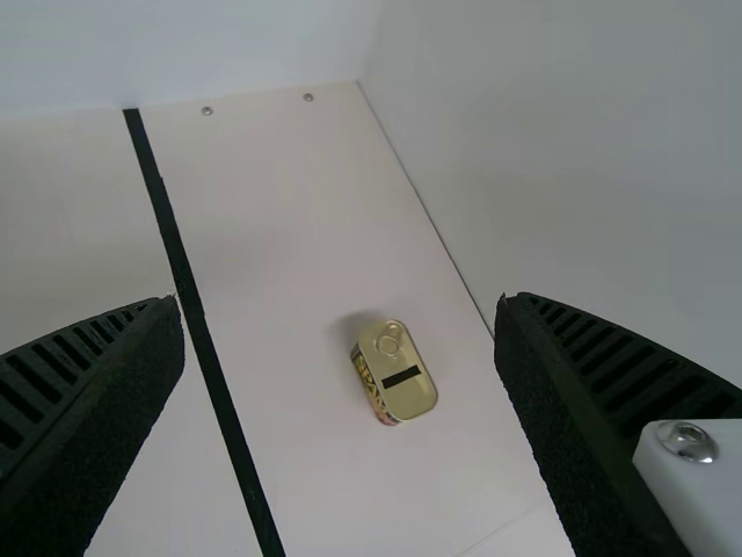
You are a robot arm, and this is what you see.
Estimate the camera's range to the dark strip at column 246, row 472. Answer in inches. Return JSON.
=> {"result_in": 16.6}
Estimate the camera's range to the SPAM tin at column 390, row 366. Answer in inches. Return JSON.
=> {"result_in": 17.8}
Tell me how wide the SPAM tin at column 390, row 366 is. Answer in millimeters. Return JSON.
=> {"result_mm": 63}
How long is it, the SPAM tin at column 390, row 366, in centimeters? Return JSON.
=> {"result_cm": 9.9}
